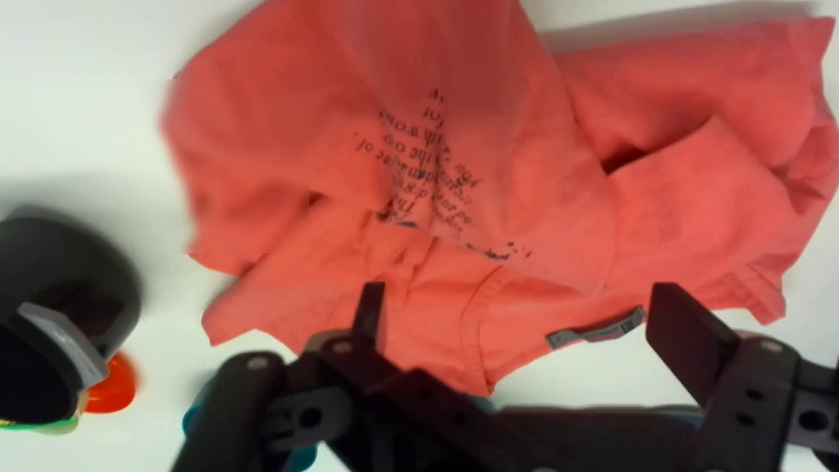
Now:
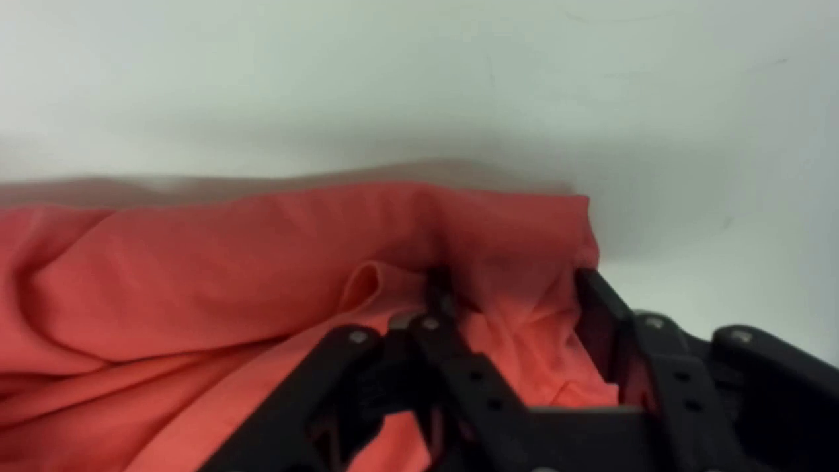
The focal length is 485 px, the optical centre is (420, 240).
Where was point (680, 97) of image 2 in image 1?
out of view
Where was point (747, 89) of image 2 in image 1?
out of view
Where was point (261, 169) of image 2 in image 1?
hidden
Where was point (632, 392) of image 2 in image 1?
on the gripper
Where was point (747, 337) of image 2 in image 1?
on the gripper
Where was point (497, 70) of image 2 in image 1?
out of view
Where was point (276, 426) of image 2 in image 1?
on the gripper
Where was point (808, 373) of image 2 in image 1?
on the gripper
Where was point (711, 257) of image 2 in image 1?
out of view
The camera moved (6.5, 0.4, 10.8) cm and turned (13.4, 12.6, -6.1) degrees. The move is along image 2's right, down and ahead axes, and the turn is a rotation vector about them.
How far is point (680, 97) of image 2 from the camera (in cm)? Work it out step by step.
In image 1: out of view, so can't triangulate
Depth ~ 16.3 cm
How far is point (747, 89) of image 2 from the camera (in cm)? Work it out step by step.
In image 1: out of view, so can't triangulate
Depth ~ 16.4 cm
